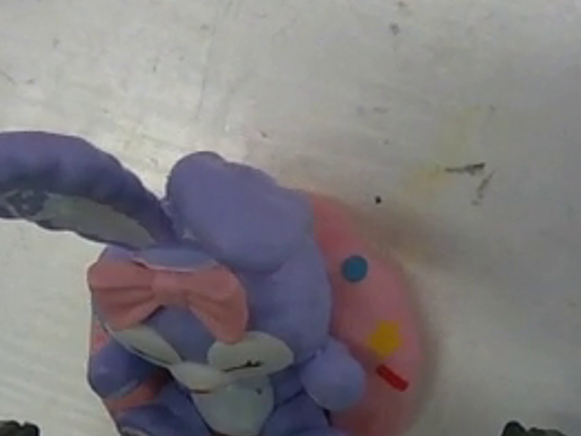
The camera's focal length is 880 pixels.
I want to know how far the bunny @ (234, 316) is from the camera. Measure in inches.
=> 4.7 in
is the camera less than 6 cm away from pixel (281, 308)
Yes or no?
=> no
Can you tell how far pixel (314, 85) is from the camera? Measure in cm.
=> 16.2 cm
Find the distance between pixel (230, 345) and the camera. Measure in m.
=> 0.126 m
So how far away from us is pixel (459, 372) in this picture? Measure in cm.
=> 16.7 cm
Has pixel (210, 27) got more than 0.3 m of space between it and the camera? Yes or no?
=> no
